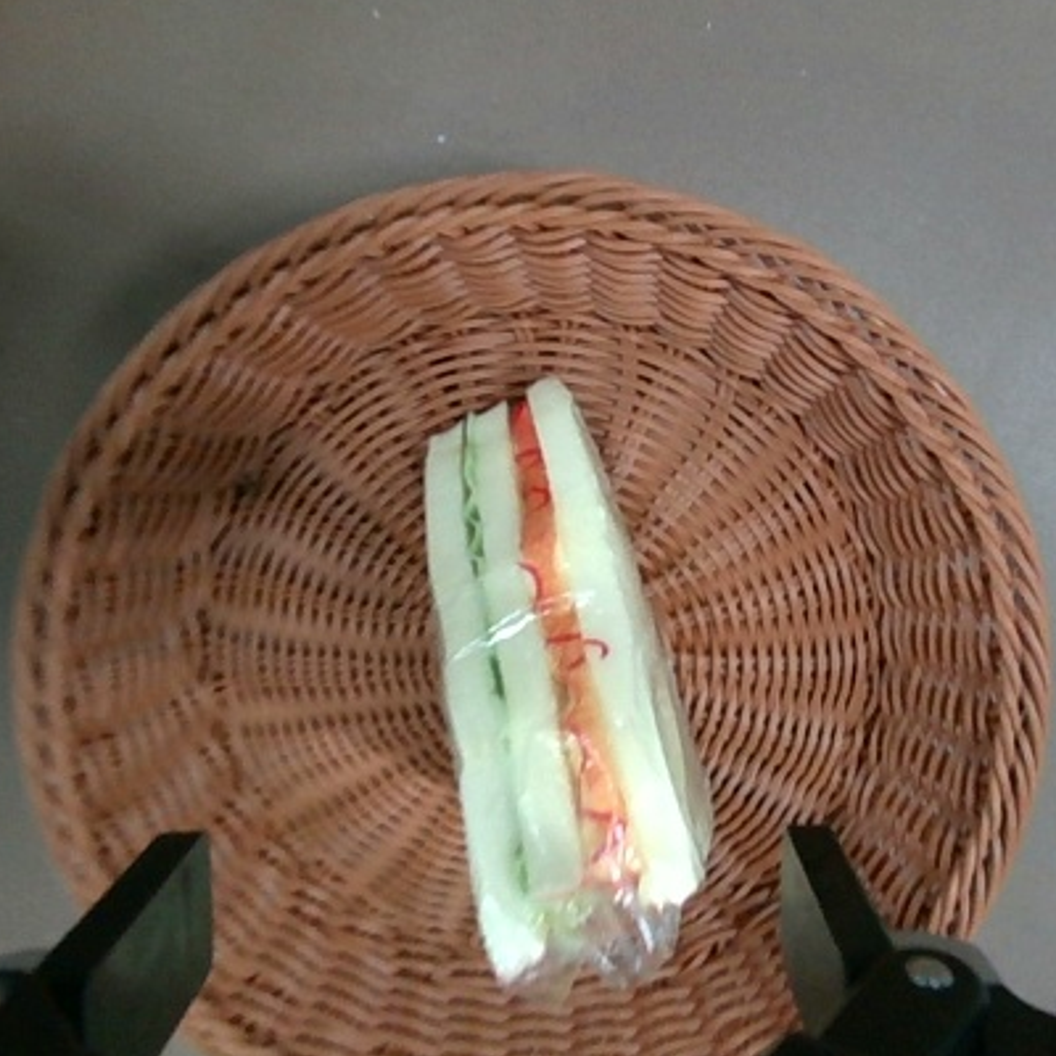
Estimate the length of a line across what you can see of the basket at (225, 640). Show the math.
Actual size ≈ 28.4 cm
Edges: (17, 617), (1044, 617)
Apparent size = 1044 - 17 = 1027 px
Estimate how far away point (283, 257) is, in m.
0.269
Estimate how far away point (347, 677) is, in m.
0.327
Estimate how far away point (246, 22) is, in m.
0.314
